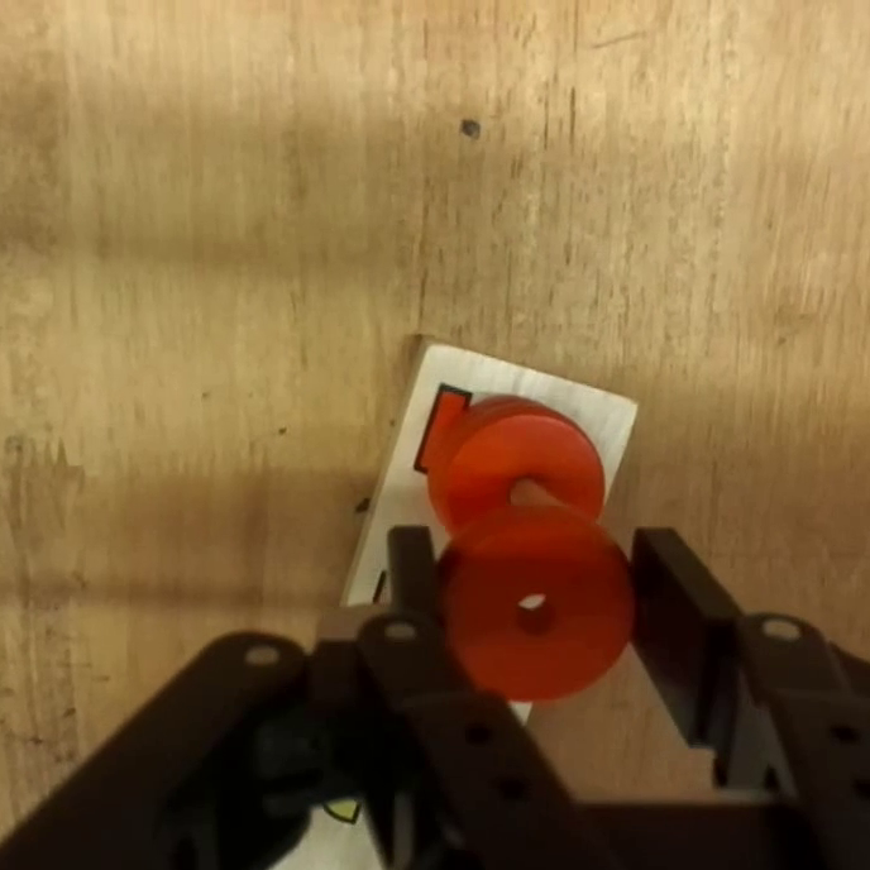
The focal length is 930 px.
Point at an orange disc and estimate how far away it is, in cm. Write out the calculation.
Position in the image: (530, 567)
Edge pixels: (528, 506), (548, 699)
Size in the image = √((548 - 528)² + (699 - 506)²) = 194 px
Physical size ≈ 3.4 cm
Distance from the camera = focal length × physical size / size in the image = 930 × 3.4 / 194 = 16.3 cm
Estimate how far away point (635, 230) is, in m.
0.221
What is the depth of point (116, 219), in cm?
21.0
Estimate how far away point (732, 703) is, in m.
0.125
